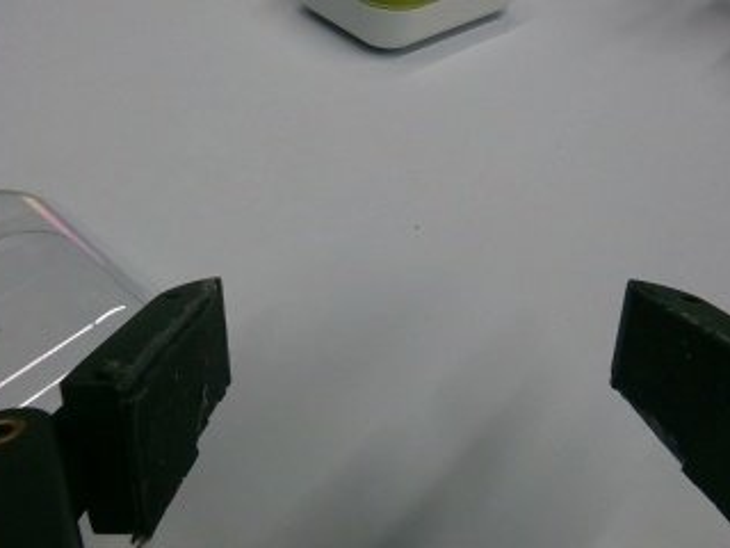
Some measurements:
(1) Is the gap between the camera and point (110, 318) smaller than 80 millimetres? Reply YES or NO.
Solution: NO.
(2) Point (110, 318) is how far from point (566, 172)?
Solution: Just about 199 millimetres.
(3) What's the range from the camera to point (126, 400)?
Solution: Estimated at 61 millimetres.
(4) I'd like to know which is nearer the camera: point (110, 51) or point (530, 466).
Solution: Going with point (530, 466).
(5) Does the camera see point (607, 384) at a greater distance than point (566, 172)? Reply YES or NO.
Solution: NO.
(6) Estimate the distance between the camera and point (566, 416).
Solution: Close to 151 millimetres.
(7) Between point (110, 51) and point (530, 466), how far is it?
Solution: Estimated: 288 millimetres.
(8) Roughly how far is point (607, 384) from point (566, 416) in the actual scene?
Solution: Straight line: 20 millimetres.
